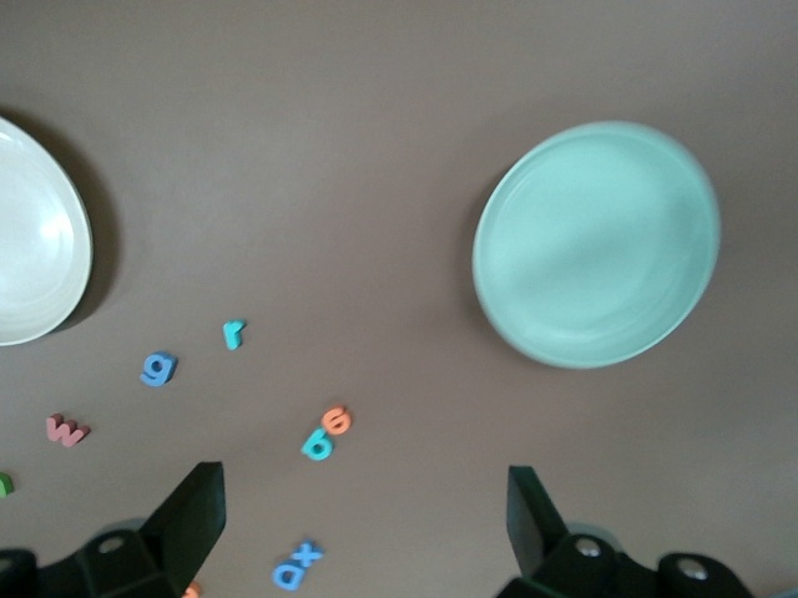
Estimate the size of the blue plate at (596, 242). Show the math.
True span: about 20.4 cm
Edge pixels: (503, 337), (688, 153)
Span in pixels = sqrt((688 - 503)^2 + (337 - 153)^2) = 261 px
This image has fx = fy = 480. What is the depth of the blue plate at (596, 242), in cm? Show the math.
Depth = focal length * true span / span in pixels = 480 * 20.4 / 261 = 37.5 cm
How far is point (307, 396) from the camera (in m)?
0.46
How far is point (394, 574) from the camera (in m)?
0.51
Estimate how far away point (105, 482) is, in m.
0.48
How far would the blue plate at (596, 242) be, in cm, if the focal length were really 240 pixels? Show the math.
Depth = focal length * true span / span in pixels = 240 * 20.4 / 261 = 18.8 cm
